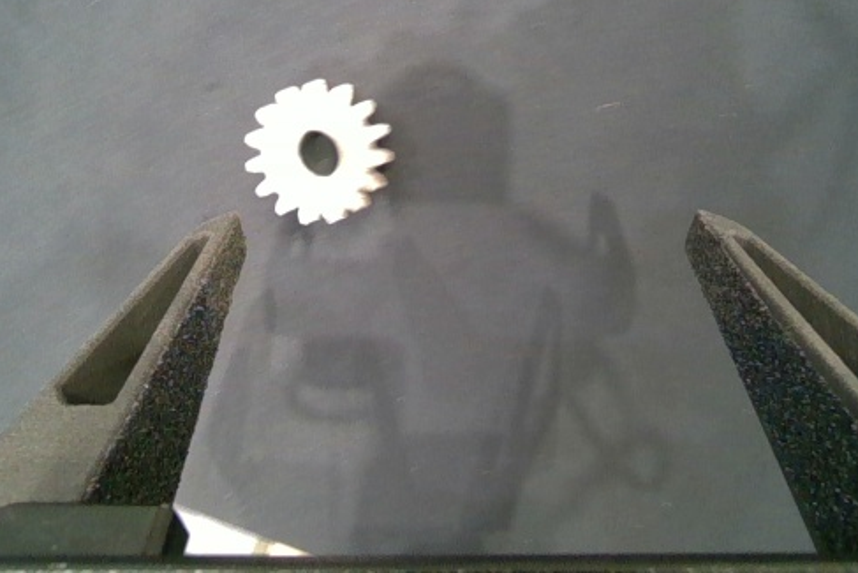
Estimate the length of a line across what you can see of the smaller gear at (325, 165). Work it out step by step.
Physical span ≈ 4.1 cm
Edges: (283, 91), (351, 210)
Span in the image = √((351 - 283)² + (210 - 91)²) = 137 px
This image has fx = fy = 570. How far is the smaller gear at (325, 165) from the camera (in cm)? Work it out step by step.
Distance = focal length · physical span / span in the image = 570 · 4.1 / 137 = 17.1 cm
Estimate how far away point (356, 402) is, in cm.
22.1
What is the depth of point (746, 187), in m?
0.197
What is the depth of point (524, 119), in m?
0.193
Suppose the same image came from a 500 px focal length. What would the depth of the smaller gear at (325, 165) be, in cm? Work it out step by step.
Distance = focal length · physical span / span in the image = 500 · 4.1 / 137 = 15.0 cm
